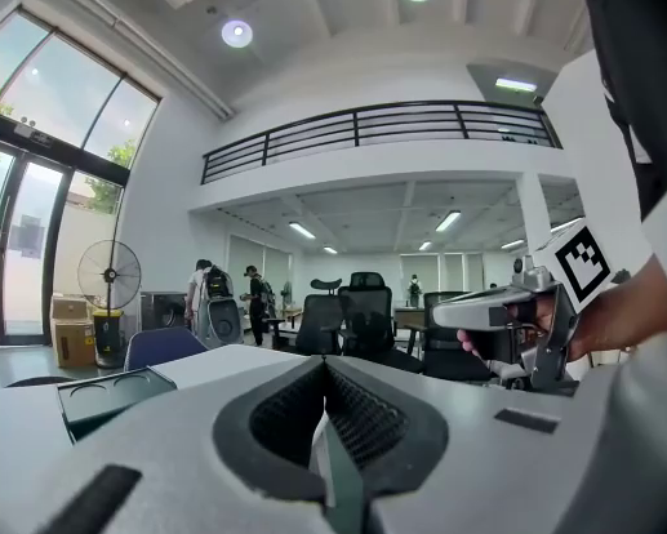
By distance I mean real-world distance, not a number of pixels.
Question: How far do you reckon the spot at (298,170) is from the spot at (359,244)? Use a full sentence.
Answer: The direct distance between the spot at (298,170) and the spot at (359,244) works out to 3599 millimeters.

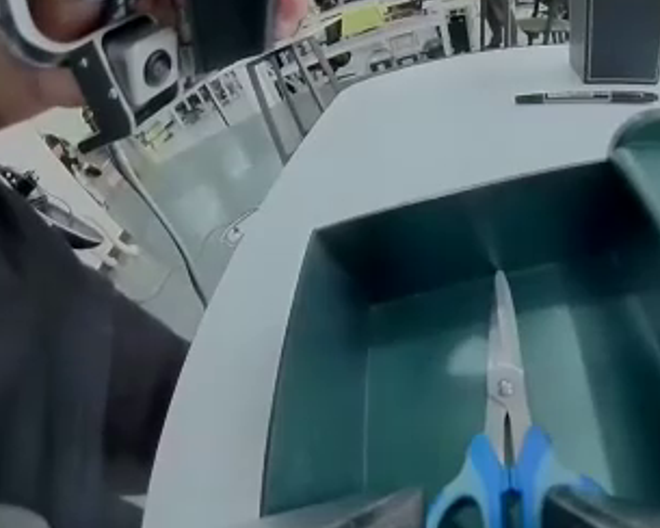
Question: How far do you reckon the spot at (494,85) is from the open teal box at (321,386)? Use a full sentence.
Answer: The direct distance between the spot at (494,85) and the open teal box at (321,386) works out to 383 millimeters.

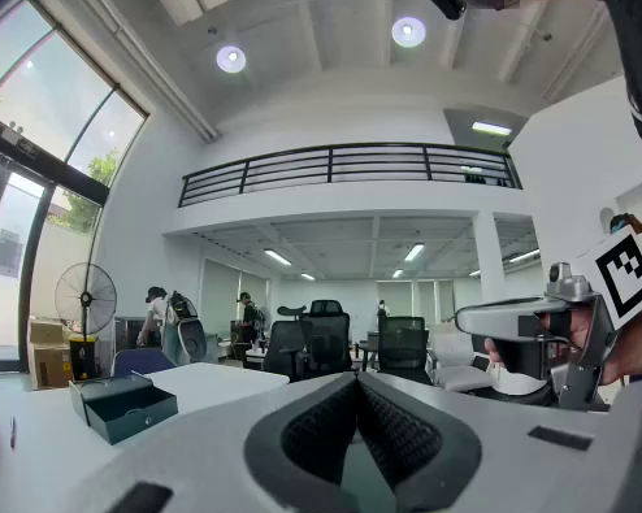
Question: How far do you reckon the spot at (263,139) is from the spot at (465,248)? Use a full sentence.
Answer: The direct distance between the spot at (263,139) and the spot at (465,248) works out to 5348 millimeters.

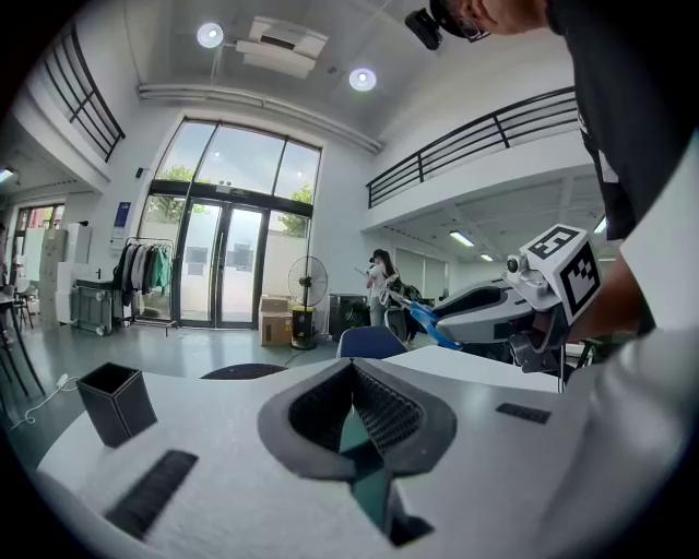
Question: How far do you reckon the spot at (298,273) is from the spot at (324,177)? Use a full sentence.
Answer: The direct distance between the spot at (298,273) and the spot at (324,177) works out to 2392 millimeters.

